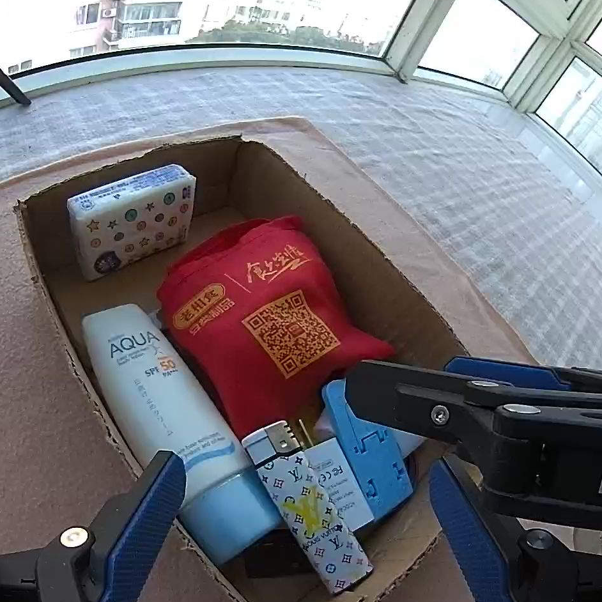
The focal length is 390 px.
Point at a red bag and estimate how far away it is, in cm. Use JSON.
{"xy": [268, 311], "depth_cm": 18.8}
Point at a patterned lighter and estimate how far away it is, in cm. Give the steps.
Position in the image: (312, 516)
Endpoints: (284, 521), (329, 494)
Size in pixels = √((329 − 284)² + (521 − 494)²) = 52 px
Actual size ≈ 2.2 cm
Distance from the camera = focal length × actual size / size in pixels = 390 × 2.2 / 52 = 16.5 cm
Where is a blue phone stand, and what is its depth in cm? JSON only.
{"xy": [370, 452], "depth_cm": 19.8}
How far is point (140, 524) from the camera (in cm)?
7.9
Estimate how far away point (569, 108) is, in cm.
96.8
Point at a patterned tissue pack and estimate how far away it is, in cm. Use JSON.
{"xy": [133, 222], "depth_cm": 19.9}
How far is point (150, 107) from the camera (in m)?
0.351
